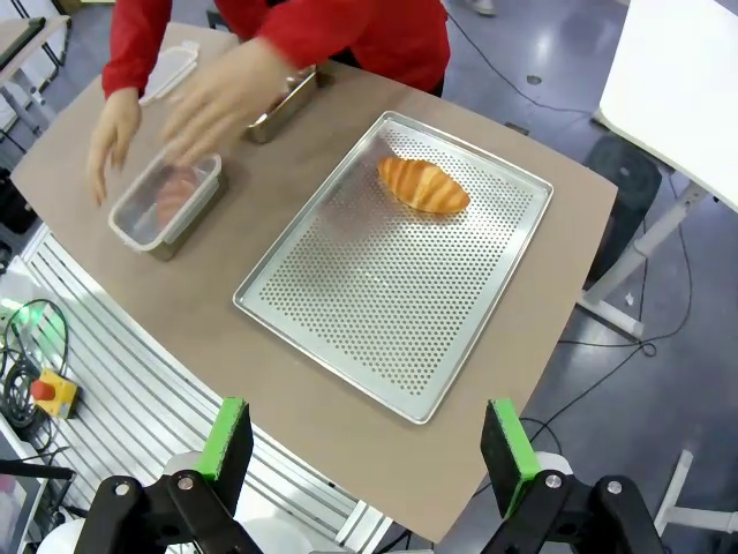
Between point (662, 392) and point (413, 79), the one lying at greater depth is point (662, 392).
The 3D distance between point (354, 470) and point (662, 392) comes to 1.380 meters.
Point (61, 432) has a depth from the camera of 0.634 meters.
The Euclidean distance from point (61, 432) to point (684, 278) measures 2.118 meters.
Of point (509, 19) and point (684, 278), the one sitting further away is point (509, 19).
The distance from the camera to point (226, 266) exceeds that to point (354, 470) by 0.118 meters.
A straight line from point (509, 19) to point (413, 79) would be 1.935 meters long.
